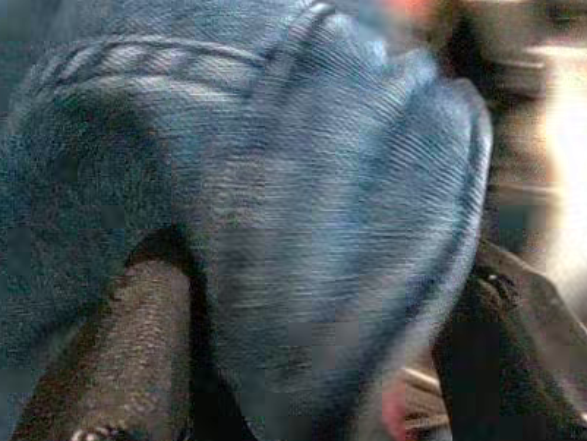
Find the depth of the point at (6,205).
~110mm

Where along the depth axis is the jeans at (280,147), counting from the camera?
~81mm

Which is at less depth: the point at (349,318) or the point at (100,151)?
the point at (349,318)

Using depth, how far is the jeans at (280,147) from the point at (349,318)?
~24mm

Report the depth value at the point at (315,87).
~84mm

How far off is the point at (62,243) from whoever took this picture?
~108mm

